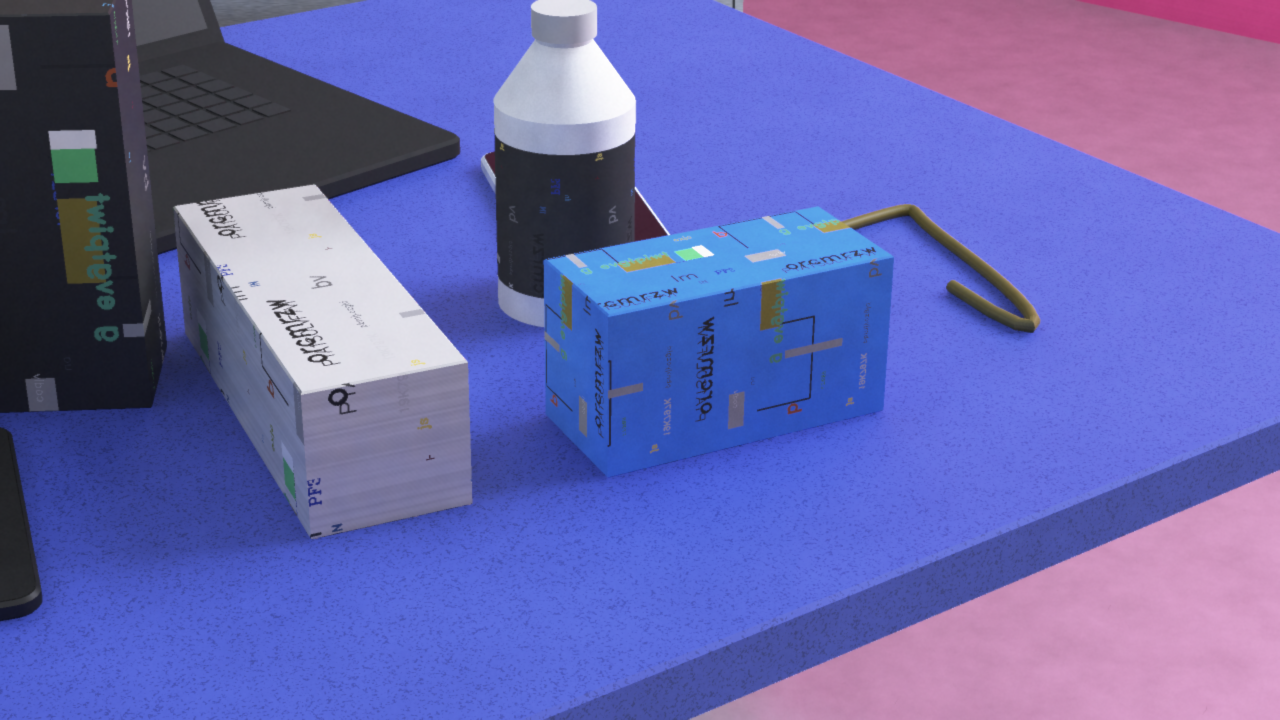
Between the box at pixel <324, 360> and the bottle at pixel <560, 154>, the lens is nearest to the box.
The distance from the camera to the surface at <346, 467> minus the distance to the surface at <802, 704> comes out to -1.146 metres.
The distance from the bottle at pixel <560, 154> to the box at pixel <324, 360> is 0.187 metres.
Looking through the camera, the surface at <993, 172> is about 1.173 metres away.
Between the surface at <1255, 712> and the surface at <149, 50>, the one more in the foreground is the surface at <149, 50>.
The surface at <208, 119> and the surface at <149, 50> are 0.126 metres apart.
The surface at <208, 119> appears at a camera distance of 1.200 metres.
